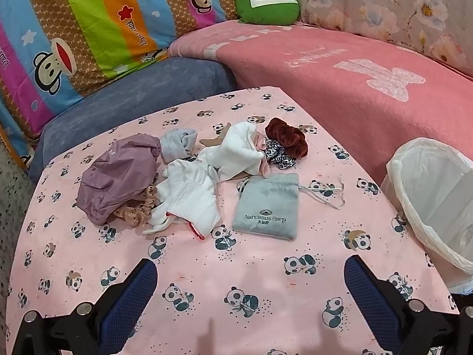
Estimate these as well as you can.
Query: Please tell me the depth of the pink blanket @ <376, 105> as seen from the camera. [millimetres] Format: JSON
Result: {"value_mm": 401}
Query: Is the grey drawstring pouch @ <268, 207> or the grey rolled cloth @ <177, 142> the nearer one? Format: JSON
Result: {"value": "grey drawstring pouch"}
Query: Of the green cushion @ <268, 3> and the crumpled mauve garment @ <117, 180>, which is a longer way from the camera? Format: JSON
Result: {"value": "green cushion"}
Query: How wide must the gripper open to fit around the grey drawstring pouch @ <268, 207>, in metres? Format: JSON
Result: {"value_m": 0.075}
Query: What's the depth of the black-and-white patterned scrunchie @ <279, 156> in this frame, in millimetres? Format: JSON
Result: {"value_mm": 323}
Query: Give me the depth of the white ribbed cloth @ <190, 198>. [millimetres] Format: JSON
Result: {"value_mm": 260}
